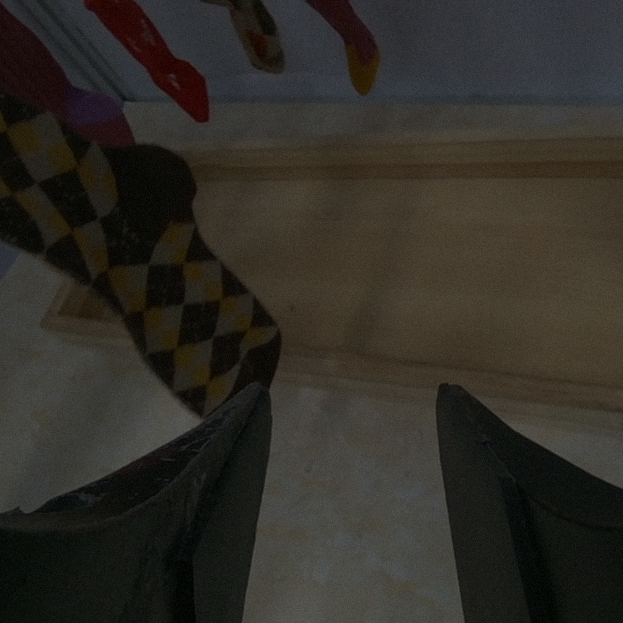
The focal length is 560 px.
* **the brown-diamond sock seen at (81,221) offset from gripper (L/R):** Left 13.1 cm
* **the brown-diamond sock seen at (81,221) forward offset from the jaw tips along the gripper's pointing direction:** 12.0 cm
